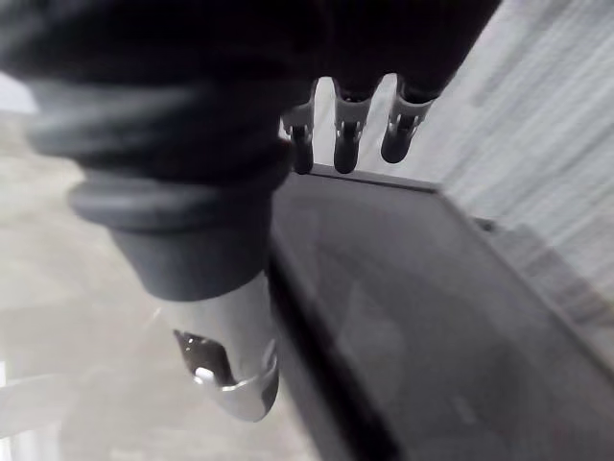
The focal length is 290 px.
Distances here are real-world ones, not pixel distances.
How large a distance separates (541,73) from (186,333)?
2.566 feet

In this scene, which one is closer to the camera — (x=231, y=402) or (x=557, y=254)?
(x=231, y=402)

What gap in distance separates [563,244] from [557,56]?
14.09 inches

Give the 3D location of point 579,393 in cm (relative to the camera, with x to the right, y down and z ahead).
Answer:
(29.1, 15.7, 29.2)

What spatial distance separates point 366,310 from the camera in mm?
232

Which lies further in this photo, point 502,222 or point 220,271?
point 502,222

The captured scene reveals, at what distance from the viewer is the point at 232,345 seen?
0.075 m

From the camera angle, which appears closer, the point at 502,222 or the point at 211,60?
the point at 211,60

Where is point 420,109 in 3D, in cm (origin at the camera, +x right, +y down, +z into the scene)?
(5.4, -5.8, 12.7)

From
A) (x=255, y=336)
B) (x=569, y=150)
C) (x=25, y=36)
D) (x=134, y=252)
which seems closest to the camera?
(x=25, y=36)

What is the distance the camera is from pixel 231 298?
0.067 m

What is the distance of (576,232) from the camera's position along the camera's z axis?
1.744ft

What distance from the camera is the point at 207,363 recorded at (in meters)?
0.076

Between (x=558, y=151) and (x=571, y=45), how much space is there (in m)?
0.194

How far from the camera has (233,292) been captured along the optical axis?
0.067 metres

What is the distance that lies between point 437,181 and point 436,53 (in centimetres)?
72.9

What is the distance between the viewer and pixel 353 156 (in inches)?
6.66

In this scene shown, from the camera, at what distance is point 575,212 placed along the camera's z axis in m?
0.532

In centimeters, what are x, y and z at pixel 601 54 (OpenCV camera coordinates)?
(53.4, -33.1, 48.8)

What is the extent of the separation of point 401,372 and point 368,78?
0.198m

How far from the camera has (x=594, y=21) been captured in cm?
49.0

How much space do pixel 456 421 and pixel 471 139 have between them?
2.135 ft

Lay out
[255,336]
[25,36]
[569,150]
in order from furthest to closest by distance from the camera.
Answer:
[569,150], [255,336], [25,36]
